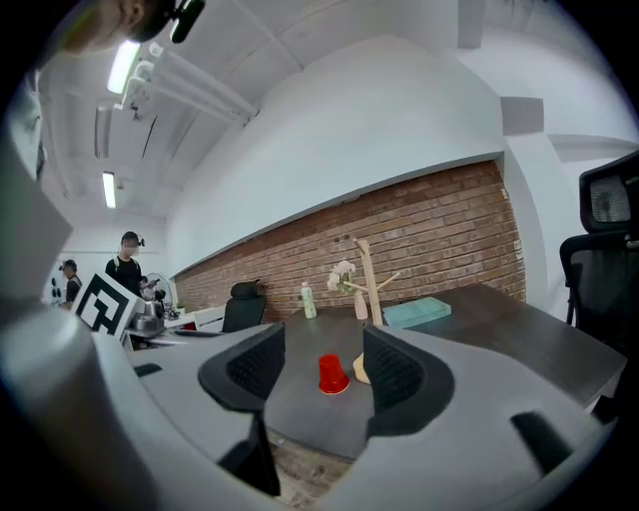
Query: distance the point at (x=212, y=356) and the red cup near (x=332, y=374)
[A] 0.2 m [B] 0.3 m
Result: [B] 0.3 m
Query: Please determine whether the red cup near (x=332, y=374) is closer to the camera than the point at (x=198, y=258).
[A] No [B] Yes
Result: [B] Yes
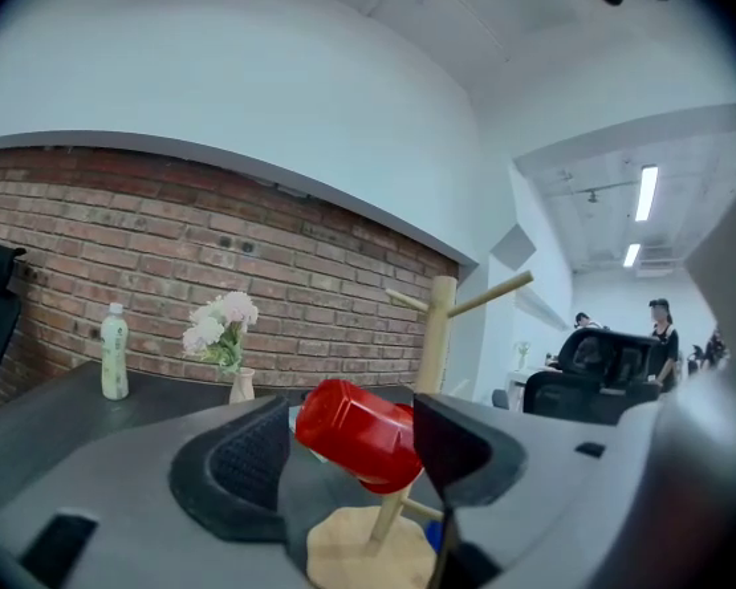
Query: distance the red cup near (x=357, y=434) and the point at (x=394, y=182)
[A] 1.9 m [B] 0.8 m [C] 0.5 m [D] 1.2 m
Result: [B] 0.8 m
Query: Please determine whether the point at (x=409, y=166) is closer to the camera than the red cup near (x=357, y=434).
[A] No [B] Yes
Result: [A] No
